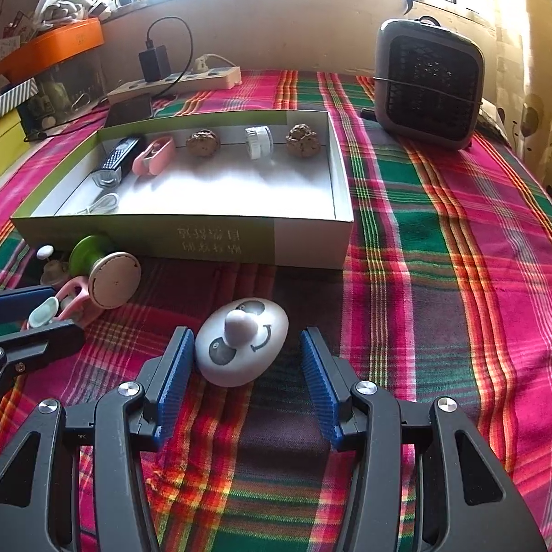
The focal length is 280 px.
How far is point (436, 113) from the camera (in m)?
0.202
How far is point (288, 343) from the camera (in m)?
0.127
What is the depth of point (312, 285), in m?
0.145
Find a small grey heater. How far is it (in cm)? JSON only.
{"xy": [428, 92], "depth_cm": 19.2}
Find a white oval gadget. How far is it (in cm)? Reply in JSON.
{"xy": [234, 353], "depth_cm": 10.5}
